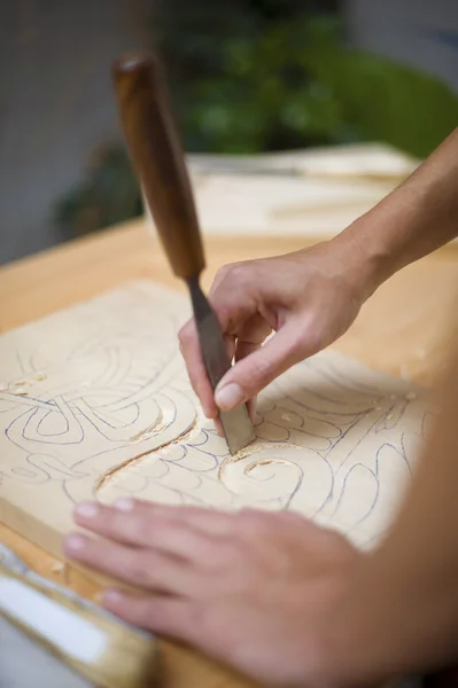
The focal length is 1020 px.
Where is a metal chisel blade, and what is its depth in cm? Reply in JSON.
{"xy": [218, 367], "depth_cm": 65.4}
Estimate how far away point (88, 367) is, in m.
0.772
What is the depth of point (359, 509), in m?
0.611
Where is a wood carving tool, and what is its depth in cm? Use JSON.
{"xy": [175, 210], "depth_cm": 60.1}
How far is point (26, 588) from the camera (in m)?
0.558
